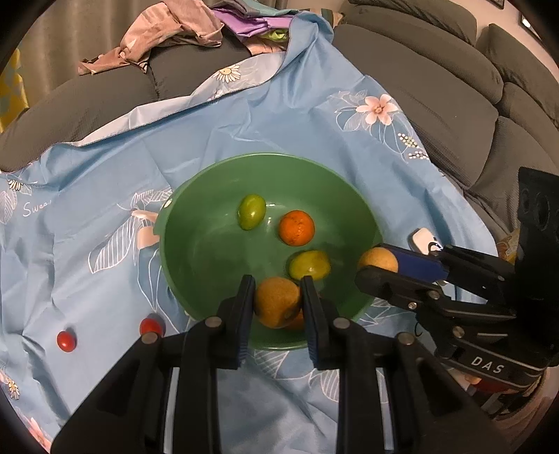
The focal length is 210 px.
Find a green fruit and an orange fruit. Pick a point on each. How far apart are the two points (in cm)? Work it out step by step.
Green fruit: pixel (251, 212), depth ≈ 25.2 cm
Orange fruit: pixel (296, 231), depth ≈ 23.8 cm
Gap across the image ≈ 5.6 cm
Depth gap = 25.2 - 23.8 = 1.4 cm
Straight-line distance = √(gap across the image² + depth gap²) = √(5.6² + 1.4²) = 5.8 cm
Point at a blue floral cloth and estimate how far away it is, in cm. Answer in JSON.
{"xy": [321, 95], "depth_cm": 50.2}
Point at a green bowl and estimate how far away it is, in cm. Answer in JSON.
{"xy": [206, 253], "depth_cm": 23.2}
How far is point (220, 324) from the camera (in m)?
0.075
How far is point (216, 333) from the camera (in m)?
0.070
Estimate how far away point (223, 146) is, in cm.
34.4
